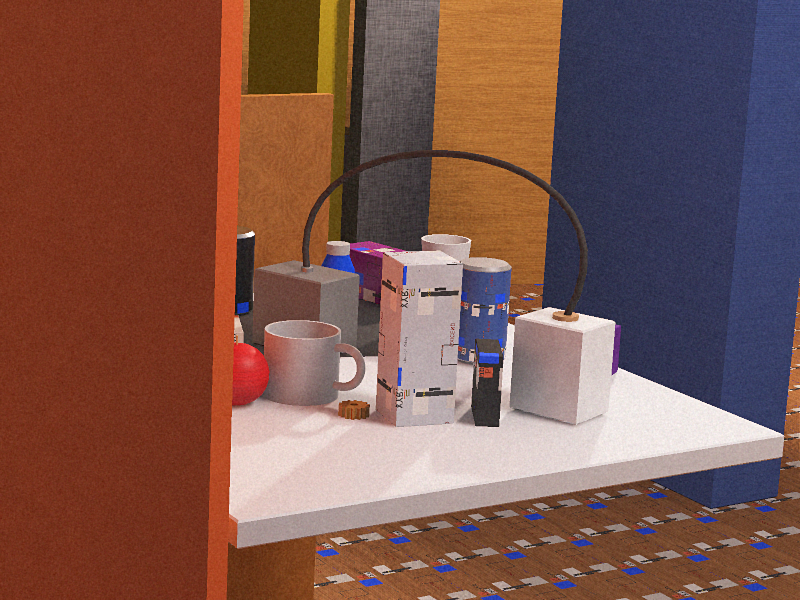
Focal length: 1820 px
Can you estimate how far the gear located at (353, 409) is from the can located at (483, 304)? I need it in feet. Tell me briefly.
From the can located at (483, 304) to the gear located at (353, 409) it is 0.9 ft.
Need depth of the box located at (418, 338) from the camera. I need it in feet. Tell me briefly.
Measured from the camera, the box located at (418, 338) is 6.4 ft away.
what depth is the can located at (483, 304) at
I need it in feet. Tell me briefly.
From the viewpoint of this photo, the can located at (483, 304) is 7.2 ft away.
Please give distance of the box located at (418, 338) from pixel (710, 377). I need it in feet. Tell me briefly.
A string stretched from the box located at (418, 338) to pixel (710, 377) would measure 5.9 ft.
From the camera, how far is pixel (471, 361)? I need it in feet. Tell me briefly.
Along the camera's viewing axis, pixel (471, 361) is 7.2 ft out.
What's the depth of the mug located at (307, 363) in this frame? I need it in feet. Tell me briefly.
The distance between the lens and the mug located at (307, 363) is 6.6 ft.
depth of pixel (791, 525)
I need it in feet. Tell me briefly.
Pixel (791, 525) sits 11.8 ft from the camera.
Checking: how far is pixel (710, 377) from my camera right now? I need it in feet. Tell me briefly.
From the viewpoint of this photo, pixel (710, 377) is 11.9 ft away.
